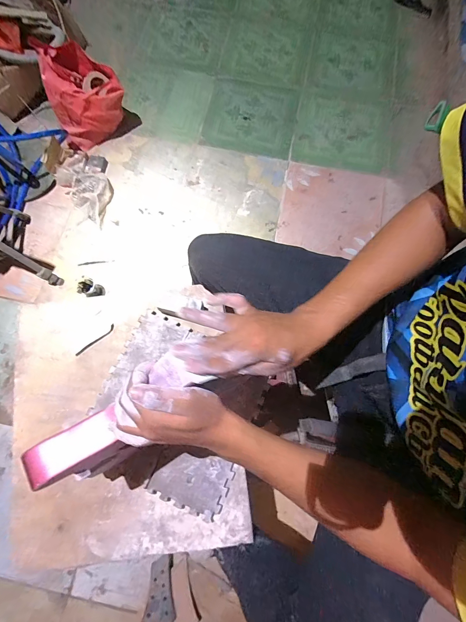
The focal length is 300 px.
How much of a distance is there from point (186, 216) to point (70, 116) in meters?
0.533

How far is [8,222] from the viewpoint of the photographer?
3.520ft

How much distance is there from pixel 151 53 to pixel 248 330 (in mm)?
1648

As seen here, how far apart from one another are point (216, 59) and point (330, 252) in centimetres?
101.6

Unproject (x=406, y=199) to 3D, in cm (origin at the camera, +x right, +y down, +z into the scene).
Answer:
(67.4, -43.0, 118.0)

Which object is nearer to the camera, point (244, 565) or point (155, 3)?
point (244, 565)

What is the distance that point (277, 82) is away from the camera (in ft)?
4.379

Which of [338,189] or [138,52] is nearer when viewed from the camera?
[338,189]

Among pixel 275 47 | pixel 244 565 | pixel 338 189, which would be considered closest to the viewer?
pixel 244 565

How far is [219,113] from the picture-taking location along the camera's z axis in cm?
130.3

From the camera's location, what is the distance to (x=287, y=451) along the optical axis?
338mm

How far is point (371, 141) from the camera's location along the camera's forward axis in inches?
52.32

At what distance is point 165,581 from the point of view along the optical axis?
833mm

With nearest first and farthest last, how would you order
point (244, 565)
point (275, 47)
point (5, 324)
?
1. point (244, 565)
2. point (5, 324)
3. point (275, 47)

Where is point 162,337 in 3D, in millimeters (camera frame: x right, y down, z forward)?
(-148, 56, 639)

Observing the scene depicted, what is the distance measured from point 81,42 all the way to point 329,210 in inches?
48.90

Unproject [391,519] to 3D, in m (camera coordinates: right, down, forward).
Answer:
(0.159, 0.210, 0.306)

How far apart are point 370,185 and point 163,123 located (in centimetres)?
88.0

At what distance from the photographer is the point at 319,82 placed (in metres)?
1.348

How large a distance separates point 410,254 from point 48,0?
5.587 feet

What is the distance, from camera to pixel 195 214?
3.900 ft

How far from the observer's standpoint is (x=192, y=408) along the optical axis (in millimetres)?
318

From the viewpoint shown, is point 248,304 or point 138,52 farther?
point 138,52
